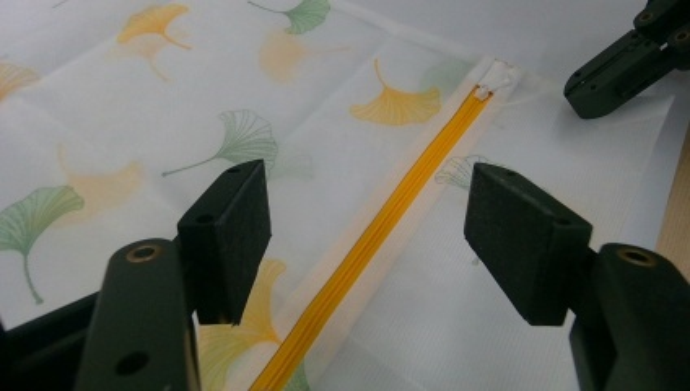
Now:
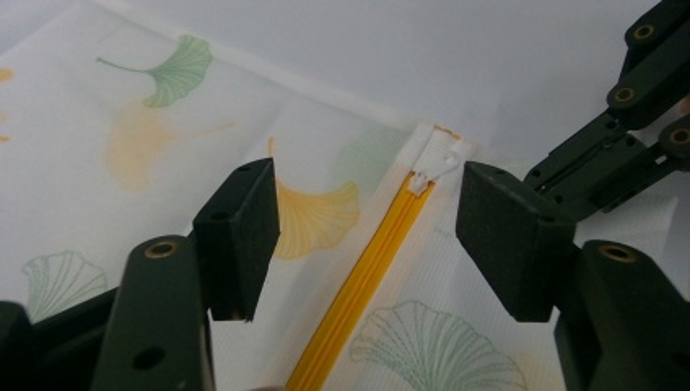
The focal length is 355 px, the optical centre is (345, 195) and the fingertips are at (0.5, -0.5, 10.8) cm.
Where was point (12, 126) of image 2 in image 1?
[193, 40]
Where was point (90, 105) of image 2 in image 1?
[246, 29]
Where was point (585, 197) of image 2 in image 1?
[612, 87]
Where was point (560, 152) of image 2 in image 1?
[597, 58]
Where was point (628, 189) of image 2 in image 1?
[643, 79]
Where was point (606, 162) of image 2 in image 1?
[629, 58]
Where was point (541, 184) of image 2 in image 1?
[580, 80]
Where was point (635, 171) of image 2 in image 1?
[649, 65]
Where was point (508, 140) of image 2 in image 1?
[550, 71]
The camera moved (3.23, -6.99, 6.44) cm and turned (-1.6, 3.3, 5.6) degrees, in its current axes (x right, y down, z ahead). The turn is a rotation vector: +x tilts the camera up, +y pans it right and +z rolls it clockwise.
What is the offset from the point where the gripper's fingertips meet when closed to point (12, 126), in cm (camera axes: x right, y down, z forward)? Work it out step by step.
Same point in image 1: (193, 40)
Lens distortion: small
Corrected for the turn = (193, 40) rotated by (1.6, -3.3, -5.6) degrees = (150, 41)
Parallax in x = 150 - 12 = 138 px
Pixels from centre = 150 - 345 = -195 px
Depth = (focal length * move right - pixels from centre * move ahead) / parallax = (355 * 3.23 - (-195) * 6.44) / 138 = (1146.65 - (-1255.8)) / 138 = 2402.45 / 138 = 17.4 cm
Right of the camera ≈ -16.5 cm
Down from the camera ≈ -3.5 cm
Offset = (right, down, depth) - fingertips = (-16.5, -3.5, 17.4) - (0.5, -0.5, 10.8) = (-17.0, -3.0, 6.6) cm
Would the fingertips close on that exact spot? no
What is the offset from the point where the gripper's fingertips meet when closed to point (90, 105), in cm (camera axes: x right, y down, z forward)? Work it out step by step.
Same point in image 1: (246, 29)
Lens distortion: small
Corrected for the turn = (246, 29) rotated by (1.6, -3.3, -5.6) degrees = (205, 25)
Parallax in x = 205 - 90 = 115 px
Pixels from centre = 205 - 345 = -140 px
Depth = (focal length * move right - pixels from centre * move ahead) / parallax = (355 * 3.23 - (-140) * 6.44) / 115 = (1146.65 - (-901.6)) / 115 = 2048.25 / 115 = 17.8 cm
Right of the camera ≈ -13.0 cm
Down from the camera ≈ -4.6 cm
Offset = (right, down, depth) - fingertips = (-13.0, -4.6, 17.8) - (0.5, -0.5, 10.8) = (-13.5, -4.1, 7.0) cm
Would the fingertips close on that exact spot? no
